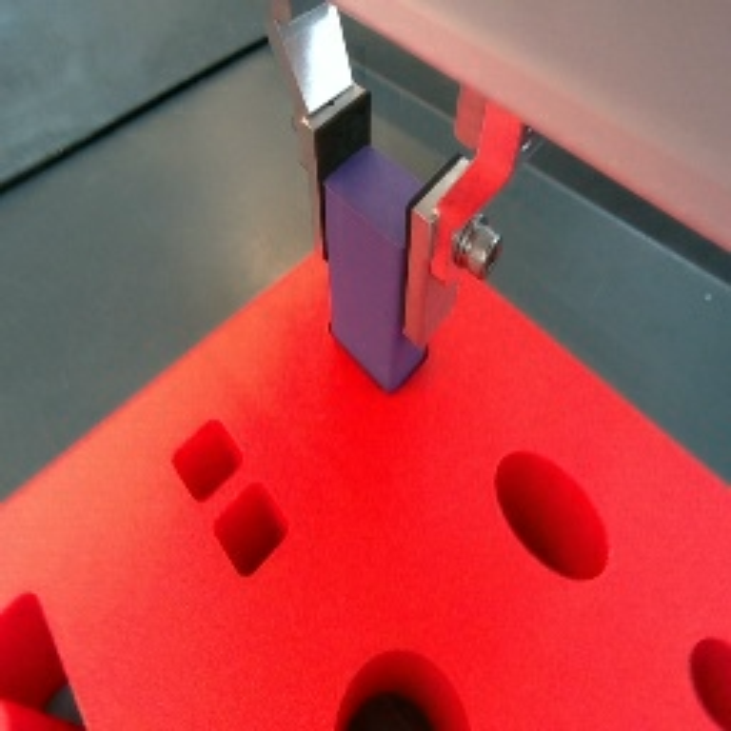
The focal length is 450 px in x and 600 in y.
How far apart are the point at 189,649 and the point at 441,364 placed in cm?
10.8

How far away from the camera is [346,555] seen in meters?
0.13

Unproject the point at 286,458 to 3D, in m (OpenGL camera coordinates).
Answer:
(-0.024, -0.023, -0.150)

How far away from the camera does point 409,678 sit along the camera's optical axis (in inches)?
5.22

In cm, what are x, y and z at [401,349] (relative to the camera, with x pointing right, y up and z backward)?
(1.5, 0.4, -15.0)

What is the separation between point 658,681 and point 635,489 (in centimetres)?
4.4

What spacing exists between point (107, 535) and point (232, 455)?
4.3 centimetres

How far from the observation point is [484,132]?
9.5 centimetres

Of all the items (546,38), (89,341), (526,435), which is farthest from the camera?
(89,341)

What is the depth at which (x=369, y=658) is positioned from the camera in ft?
0.40

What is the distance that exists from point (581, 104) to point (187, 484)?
0.14 meters

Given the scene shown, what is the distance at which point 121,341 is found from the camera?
0.24m

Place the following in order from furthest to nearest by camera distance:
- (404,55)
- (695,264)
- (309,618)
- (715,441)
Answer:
(404,55), (695,264), (715,441), (309,618)

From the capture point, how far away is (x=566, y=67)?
0.06 m

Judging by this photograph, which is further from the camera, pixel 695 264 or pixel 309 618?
pixel 695 264

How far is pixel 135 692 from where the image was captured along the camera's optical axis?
0.12 m

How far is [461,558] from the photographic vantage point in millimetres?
134

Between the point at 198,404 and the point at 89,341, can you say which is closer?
the point at 198,404

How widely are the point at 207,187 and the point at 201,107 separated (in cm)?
7.9

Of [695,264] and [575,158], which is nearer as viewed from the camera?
[695,264]

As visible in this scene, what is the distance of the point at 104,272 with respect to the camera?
0.851 feet

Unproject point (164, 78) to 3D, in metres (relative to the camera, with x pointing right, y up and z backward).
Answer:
(-0.151, 0.168, -0.345)

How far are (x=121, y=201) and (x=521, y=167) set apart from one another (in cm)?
27.2
